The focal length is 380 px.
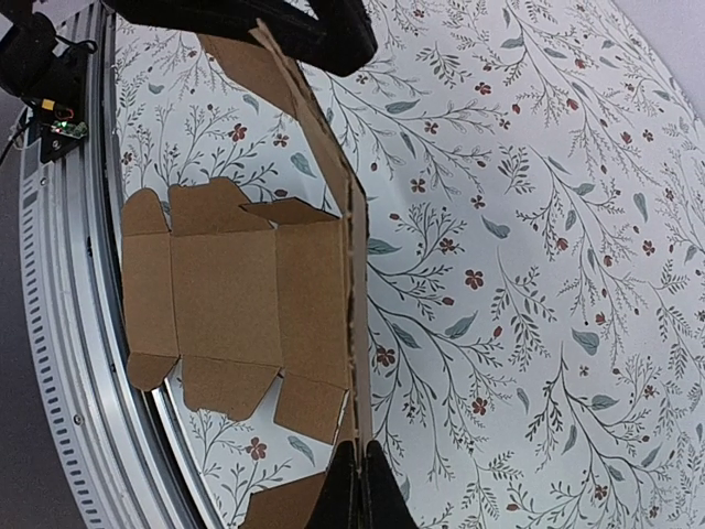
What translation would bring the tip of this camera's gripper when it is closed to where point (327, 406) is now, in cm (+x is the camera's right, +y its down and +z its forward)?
(-1.9, 4.5, 15.0)

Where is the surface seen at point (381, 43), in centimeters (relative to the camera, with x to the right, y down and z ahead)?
(3.0, -23.5, 35.7)

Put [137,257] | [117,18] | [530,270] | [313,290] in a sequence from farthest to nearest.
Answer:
1. [117,18]
2. [530,270]
3. [137,257]
4. [313,290]

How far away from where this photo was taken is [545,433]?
0.882 ft

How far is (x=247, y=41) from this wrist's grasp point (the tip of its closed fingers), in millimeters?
126

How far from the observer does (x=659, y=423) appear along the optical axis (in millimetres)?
261

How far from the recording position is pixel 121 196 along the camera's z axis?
32.9cm

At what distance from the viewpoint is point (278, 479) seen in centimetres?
26.9

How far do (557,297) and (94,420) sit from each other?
1.458ft

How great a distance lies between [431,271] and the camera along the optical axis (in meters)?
0.303

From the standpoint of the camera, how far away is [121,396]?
0.937 feet

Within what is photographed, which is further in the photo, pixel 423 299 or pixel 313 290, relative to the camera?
pixel 423 299

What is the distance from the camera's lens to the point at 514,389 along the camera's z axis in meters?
0.279

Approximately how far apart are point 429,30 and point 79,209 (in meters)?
0.431

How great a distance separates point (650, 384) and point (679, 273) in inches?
4.77

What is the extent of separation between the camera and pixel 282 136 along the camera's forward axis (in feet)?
1.097

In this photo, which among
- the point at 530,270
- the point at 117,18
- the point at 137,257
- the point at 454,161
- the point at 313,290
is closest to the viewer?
the point at 313,290

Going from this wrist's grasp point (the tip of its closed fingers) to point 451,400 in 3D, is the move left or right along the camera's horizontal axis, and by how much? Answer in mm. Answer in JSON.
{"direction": "right", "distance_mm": 76}

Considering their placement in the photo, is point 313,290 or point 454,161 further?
point 454,161

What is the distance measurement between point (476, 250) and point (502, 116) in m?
0.144

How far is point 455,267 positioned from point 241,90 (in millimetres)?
274

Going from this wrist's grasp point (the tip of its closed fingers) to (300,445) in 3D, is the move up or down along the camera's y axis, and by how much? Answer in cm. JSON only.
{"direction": "down", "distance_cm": 9.4}

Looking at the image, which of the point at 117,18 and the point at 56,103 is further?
the point at 117,18

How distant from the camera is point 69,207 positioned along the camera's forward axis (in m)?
0.329

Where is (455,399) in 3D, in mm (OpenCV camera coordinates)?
(81, 109, 279)

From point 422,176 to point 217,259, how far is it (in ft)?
0.606

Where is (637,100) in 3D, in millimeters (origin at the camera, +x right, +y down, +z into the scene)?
(345, -196, 338)
